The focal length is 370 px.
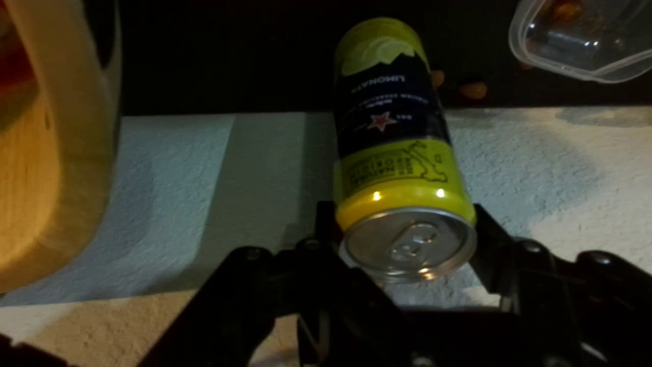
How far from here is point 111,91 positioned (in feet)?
0.286

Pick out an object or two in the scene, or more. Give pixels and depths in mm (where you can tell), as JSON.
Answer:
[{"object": "clear plastic container", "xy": [555, 66]}, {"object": "can", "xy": [395, 127], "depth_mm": 151}, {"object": "pale wall", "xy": [264, 179], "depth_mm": 238}]

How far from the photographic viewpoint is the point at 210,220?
0.712 ft

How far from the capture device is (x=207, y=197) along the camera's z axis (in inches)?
9.02

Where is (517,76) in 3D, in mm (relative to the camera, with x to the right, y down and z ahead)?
(127, -73, 251)

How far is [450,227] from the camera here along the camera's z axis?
135 millimetres

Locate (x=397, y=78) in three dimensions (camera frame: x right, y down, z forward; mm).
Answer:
(33, -51, 177)

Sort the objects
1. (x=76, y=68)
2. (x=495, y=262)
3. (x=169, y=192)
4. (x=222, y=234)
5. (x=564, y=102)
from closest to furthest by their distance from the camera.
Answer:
(x=76, y=68)
(x=495, y=262)
(x=222, y=234)
(x=169, y=192)
(x=564, y=102)

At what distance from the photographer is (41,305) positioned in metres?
0.185

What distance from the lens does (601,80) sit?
214 mm

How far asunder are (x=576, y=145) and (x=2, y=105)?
0.328m

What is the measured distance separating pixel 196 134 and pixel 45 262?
145mm

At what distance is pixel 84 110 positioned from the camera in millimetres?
87

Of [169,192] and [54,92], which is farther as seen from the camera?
[169,192]

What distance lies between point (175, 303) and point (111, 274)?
4.2cm

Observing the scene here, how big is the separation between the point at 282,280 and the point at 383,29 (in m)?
0.160

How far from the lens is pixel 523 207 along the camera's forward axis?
0.708ft

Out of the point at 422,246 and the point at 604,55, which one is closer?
the point at 422,246
